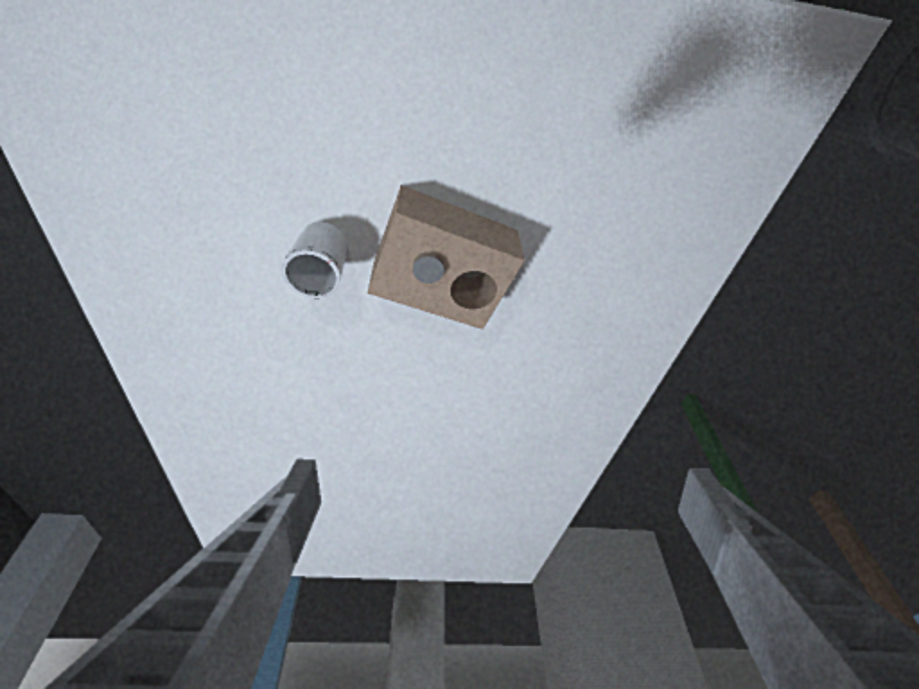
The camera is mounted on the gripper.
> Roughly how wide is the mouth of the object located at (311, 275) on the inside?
About 3.3 cm
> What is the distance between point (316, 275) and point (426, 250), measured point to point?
About 9.0 cm
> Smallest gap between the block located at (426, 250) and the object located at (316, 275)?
About 1.9 cm
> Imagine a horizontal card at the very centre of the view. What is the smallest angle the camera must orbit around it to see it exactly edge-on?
About 48°
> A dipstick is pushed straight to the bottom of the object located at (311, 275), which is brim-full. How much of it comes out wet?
About 4.0 cm
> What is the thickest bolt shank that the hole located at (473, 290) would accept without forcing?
About 3.3 cm
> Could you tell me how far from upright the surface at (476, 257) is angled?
About 90°
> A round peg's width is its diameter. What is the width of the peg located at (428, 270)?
About 2.1 cm
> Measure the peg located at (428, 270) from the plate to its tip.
About 0.6 cm
